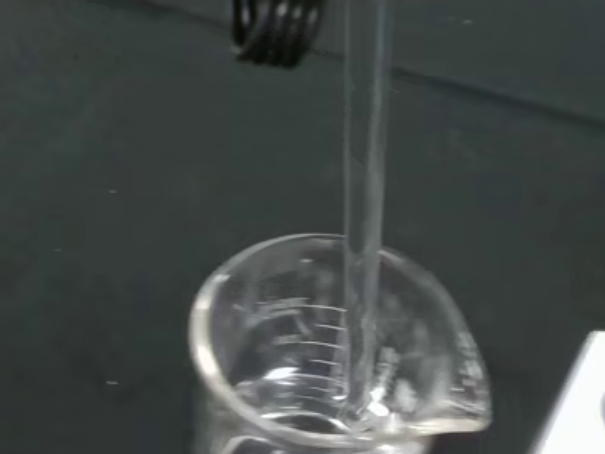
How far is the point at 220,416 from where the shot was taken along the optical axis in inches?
9.05

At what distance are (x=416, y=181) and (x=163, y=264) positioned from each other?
0.400ft

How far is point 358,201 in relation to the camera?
1.317ft

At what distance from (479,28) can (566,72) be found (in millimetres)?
53

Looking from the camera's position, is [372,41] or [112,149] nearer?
[112,149]

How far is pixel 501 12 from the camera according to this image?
20.48 inches

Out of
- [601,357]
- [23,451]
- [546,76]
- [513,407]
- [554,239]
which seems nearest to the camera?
[601,357]

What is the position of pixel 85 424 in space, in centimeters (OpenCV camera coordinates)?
(-7.5, 6.8, 31.4)

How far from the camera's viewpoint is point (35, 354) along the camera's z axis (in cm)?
33.3

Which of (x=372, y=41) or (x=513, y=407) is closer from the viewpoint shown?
(x=513, y=407)

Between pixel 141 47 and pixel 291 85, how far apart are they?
0.267ft

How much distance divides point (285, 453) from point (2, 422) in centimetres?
12.6

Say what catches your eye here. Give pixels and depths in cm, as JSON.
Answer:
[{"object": "rod", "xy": [364, 199], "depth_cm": 40.3}]

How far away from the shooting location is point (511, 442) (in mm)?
325

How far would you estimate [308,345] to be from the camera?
0.281 m

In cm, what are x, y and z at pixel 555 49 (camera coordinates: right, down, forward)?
(13.1, -9.2, 49.7)

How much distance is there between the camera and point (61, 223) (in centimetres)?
38.0

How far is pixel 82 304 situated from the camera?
13.81 inches
